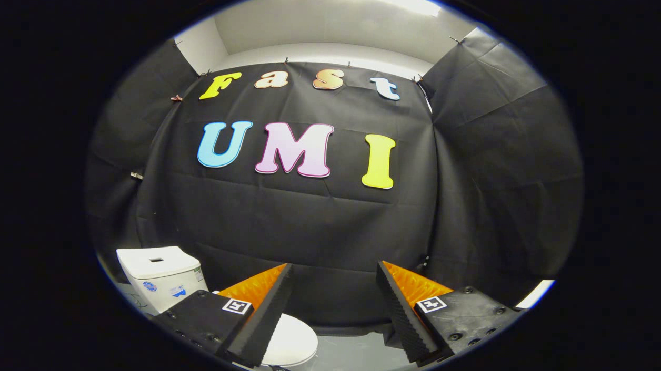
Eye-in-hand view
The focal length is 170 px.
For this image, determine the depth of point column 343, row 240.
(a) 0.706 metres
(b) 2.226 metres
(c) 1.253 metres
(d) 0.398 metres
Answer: a
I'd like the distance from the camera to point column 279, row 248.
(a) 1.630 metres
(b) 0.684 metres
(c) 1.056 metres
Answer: b
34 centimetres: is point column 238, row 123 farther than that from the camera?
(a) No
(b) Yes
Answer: b
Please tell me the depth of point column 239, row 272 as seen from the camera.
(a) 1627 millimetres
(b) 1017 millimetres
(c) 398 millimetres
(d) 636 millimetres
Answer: d
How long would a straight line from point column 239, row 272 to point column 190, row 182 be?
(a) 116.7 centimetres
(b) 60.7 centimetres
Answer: b
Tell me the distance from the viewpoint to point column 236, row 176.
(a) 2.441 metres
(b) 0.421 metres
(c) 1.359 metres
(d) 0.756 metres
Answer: d
